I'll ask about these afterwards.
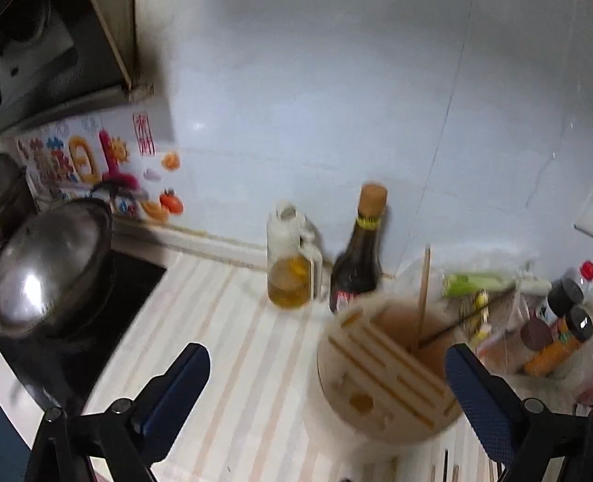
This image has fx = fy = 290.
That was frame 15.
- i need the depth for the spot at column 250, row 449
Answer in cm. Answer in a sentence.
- Relative to the camera, the spot at column 250, row 449 sits at a depth of 32 cm.
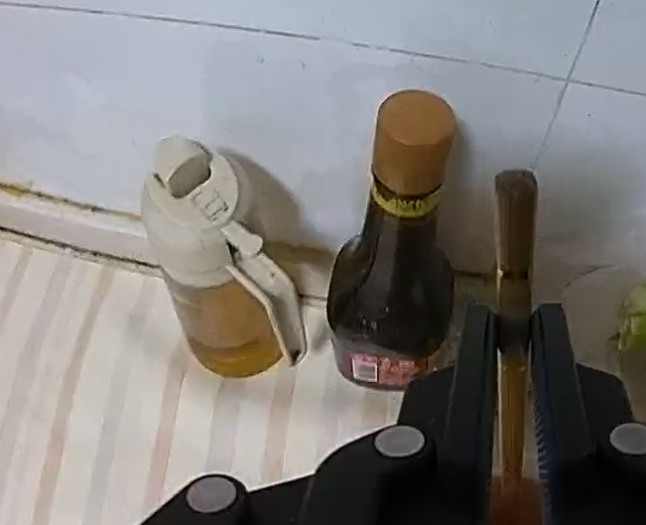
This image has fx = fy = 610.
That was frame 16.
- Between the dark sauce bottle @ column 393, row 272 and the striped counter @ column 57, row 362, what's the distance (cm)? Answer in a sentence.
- The vector from the dark sauce bottle @ column 393, row 272 to the striped counter @ column 57, row 362 has a length of 30 cm.
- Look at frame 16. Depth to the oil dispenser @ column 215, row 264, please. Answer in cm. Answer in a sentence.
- The oil dispenser @ column 215, row 264 sits 32 cm from the camera.
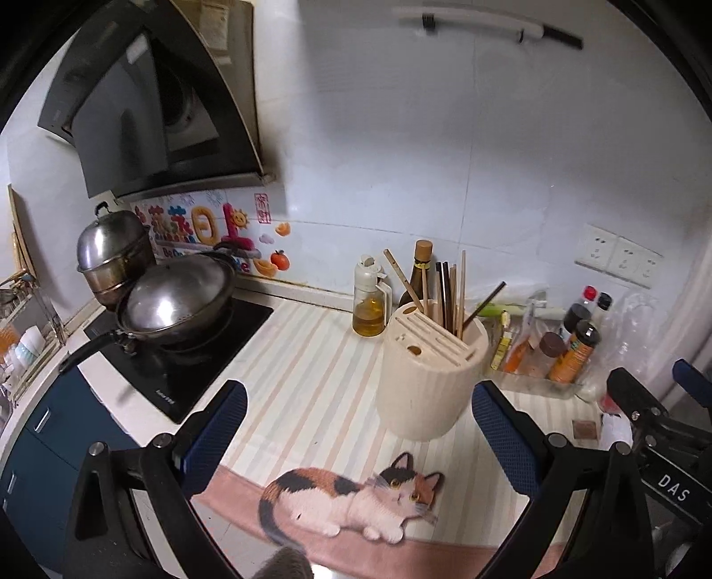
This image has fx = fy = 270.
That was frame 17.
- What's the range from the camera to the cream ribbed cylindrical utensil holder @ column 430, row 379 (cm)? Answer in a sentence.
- The distance from the camera to the cream ribbed cylindrical utensil holder @ column 430, row 379 is 33 cm.
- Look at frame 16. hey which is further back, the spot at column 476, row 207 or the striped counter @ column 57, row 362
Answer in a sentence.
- Comparing the striped counter @ column 57, row 362 and the spot at column 476, row 207, the more distant object is the striped counter @ column 57, row 362.
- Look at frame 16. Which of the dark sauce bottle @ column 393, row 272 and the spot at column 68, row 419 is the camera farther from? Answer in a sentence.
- For the dark sauce bottle @ column 393, row 272 versus the spot at column 68, row 419, the deeper object is the spot at column 68, row 419.
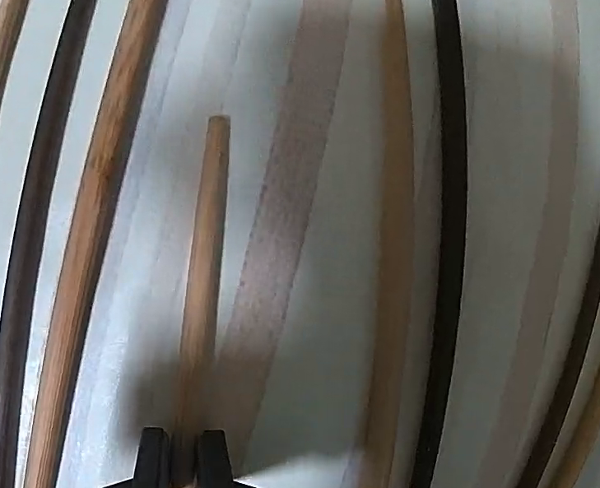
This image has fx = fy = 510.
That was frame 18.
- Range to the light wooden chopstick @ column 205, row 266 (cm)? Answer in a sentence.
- The light wooden chopstick @ column 205, row 266 appears at a camera distance of 12 cm.
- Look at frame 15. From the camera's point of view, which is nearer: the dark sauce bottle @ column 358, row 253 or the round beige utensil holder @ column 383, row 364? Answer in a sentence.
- Between the dark sauce bottle @ column 358, row 253 and the round beige utensil holder @ column 383, row 364, the lens is nearest to the round beige utensil holder.
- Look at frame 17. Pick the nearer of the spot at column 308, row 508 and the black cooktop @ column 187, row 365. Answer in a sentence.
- Comparing the spot at column 308, row 508 with the black cooktop @ column 187, row 365, the nearer to the camera is the spot at column 308, row 508.
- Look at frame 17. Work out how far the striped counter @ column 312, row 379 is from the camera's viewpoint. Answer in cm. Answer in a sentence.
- The striped counter @ column 312, row 379 sits 56 cm from the camera.
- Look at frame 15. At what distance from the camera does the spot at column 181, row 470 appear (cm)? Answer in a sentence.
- The distance from the camera to the spot at column 181, row 470 is 29 cm.
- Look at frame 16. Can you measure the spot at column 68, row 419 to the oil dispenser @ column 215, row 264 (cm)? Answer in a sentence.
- The distance from the spot at column 68, row 419 to the oil dispenser @ column 215, row 264 is 22 cm.
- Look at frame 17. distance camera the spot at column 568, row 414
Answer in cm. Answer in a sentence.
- The spot at column 568, row 414 is at a depth of 43 cm.
